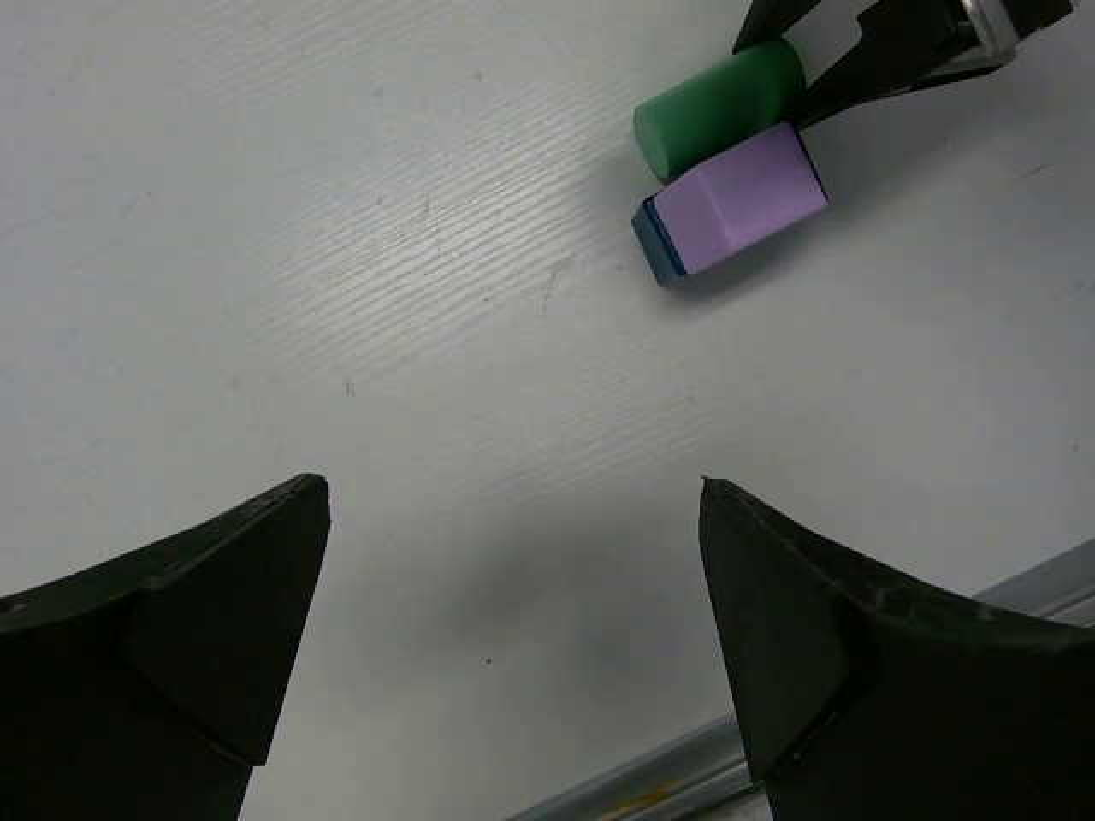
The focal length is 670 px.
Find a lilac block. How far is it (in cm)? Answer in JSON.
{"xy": [750, 192], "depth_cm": 20.8}
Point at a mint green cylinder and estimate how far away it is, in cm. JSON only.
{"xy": [743, 94], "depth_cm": 24.2}
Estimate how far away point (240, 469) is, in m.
0.28
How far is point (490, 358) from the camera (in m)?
0.28
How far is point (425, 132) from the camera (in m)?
0.27
